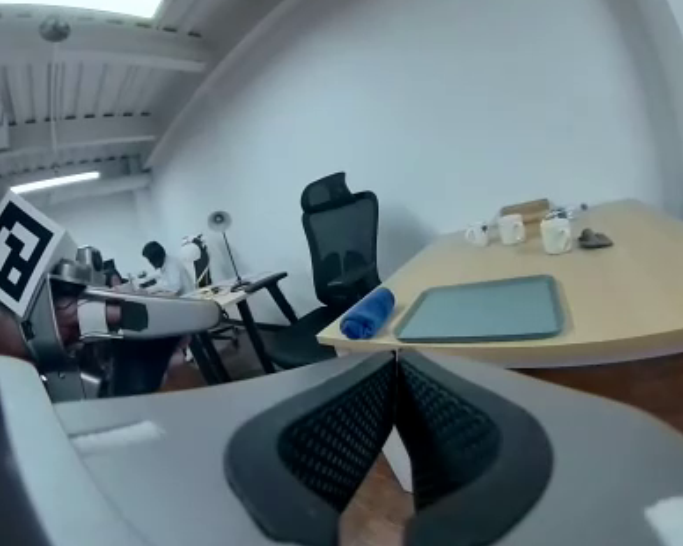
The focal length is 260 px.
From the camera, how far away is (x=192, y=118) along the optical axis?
239.2 centimetres

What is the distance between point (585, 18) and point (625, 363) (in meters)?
1.350

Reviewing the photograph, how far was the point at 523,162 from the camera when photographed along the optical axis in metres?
0.921

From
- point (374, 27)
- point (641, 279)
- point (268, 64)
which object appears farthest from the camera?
point (268, 64)

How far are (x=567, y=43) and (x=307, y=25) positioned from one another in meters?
1.537

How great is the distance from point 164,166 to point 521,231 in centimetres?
402.5

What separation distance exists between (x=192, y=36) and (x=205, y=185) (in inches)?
55.63

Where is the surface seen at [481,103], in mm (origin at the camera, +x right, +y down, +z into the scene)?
(617, -770, 926)

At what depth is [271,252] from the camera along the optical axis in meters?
2.167

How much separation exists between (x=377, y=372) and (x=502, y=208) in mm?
1258

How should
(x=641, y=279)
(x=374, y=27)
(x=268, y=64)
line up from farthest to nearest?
1. (x=268, y=64)
2. (x=374, y=27)
3. (x=641, y=279)

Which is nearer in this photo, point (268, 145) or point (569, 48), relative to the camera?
point (569, 48)

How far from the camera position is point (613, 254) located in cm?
44.2

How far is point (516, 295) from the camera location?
504 mm

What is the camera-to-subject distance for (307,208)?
1382 mm

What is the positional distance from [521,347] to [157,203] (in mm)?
4624

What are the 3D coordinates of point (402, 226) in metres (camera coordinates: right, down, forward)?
(0.334, -0.257, 1.427)

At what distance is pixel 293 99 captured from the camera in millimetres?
1551

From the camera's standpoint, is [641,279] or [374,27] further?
[374,27]

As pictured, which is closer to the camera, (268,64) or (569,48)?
(569,48)

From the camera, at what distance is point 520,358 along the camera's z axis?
368 millimetres

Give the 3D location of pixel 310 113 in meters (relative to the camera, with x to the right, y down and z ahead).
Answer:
(-0.234, -0.993, 1.510)

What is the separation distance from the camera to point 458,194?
117.2 centimetres
